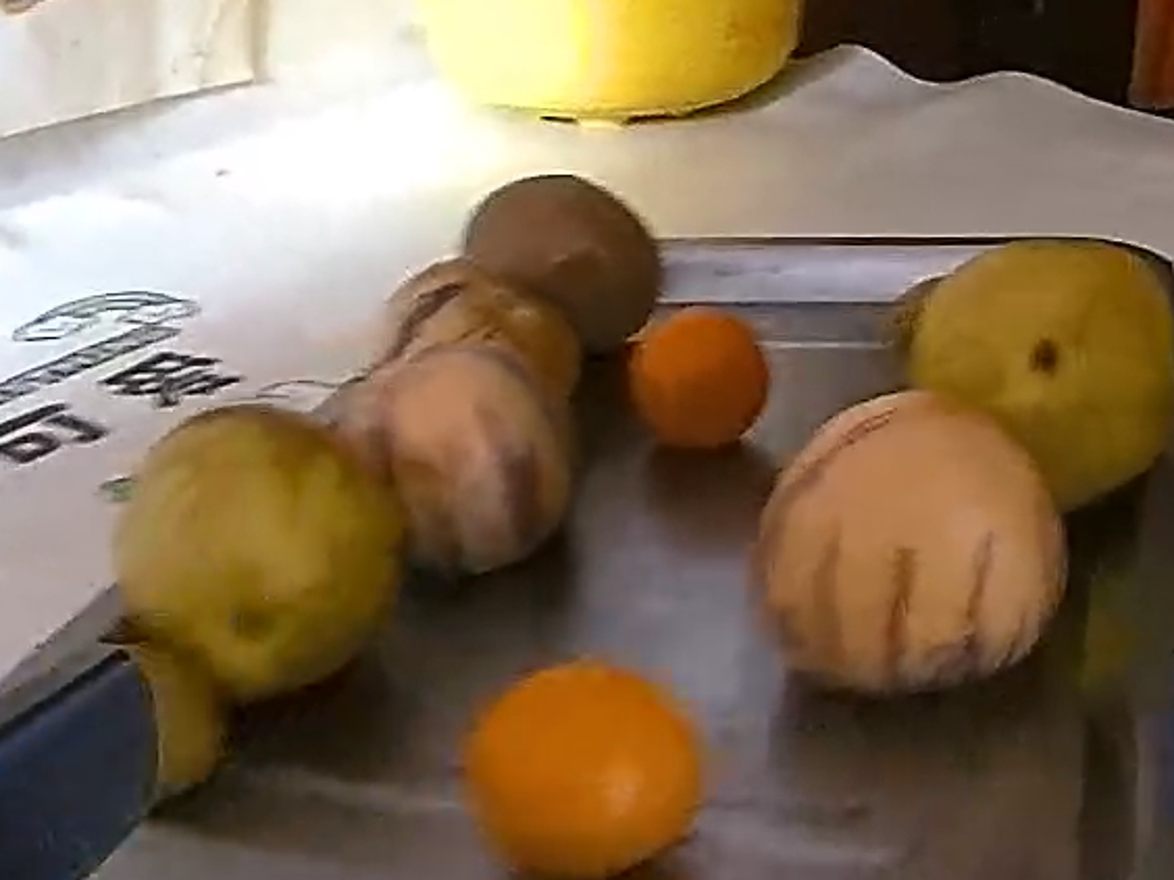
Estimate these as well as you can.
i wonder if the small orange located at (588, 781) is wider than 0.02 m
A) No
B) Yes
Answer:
B
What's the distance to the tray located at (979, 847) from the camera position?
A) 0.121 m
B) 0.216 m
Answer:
B
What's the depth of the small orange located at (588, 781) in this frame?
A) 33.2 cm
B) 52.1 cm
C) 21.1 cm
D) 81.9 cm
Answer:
C
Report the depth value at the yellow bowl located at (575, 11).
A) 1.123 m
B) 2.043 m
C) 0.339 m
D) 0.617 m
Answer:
D
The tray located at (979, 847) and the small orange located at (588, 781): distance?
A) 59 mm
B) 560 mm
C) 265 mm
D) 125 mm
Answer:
A
